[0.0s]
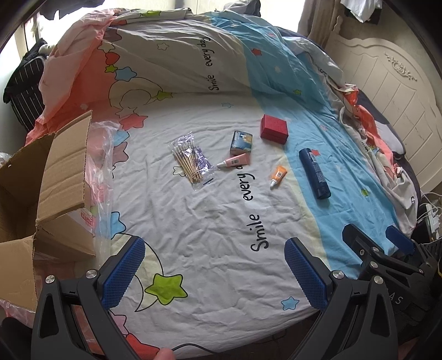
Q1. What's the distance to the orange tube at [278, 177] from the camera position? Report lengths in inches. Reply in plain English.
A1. Looks like 13.6 inches.

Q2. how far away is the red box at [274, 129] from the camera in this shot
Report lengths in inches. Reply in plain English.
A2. The red box at [274, 129] sits about 15.5 inches away.

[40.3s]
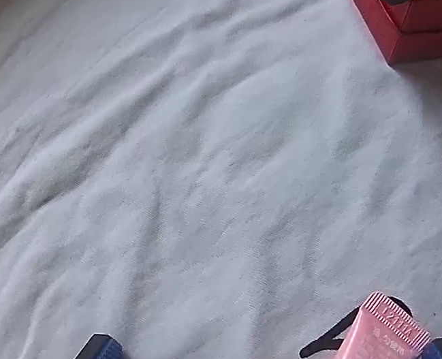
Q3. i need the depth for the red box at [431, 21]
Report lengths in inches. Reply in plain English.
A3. The camera is 4.9 inches from the red box at [431, 21].

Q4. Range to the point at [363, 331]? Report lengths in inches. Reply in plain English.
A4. Somewhere near 4.1 inches.

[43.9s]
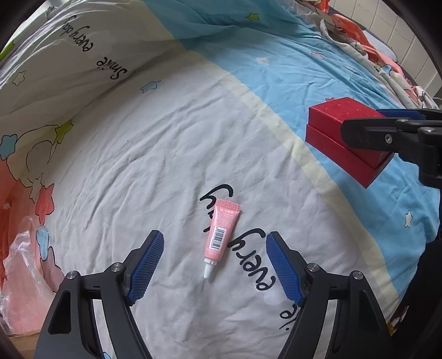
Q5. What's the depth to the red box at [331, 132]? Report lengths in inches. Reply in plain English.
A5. Estimated at 3.8 inches.

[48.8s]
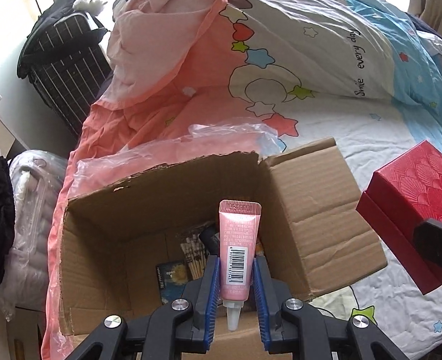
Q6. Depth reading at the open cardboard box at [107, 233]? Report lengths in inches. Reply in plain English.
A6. It's about 11.8 inches away.

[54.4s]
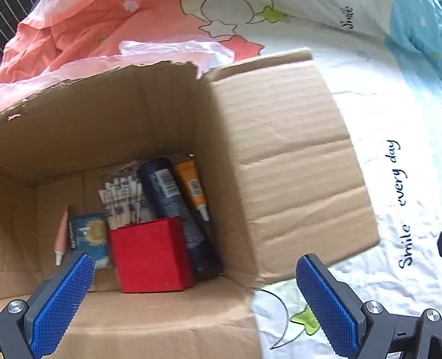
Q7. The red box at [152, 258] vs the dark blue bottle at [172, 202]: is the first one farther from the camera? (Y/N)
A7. N

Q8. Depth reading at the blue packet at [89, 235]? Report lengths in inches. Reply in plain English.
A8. Close to 10.0 inches.

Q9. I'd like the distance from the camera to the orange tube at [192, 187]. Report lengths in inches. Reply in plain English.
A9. Roughly 11.1 inches.

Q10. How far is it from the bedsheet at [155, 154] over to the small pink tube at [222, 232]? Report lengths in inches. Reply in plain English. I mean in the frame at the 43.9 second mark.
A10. Roughly 4.6 inches.

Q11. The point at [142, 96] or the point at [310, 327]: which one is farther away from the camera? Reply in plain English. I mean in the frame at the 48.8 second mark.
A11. The point at [142, 96] lies farther out.

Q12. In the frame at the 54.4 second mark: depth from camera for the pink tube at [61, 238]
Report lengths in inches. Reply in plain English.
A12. Maybe 9.8 inches.

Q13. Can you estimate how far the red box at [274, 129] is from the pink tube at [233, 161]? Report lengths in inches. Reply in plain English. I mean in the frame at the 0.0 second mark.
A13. I'd say 6.0 inches.

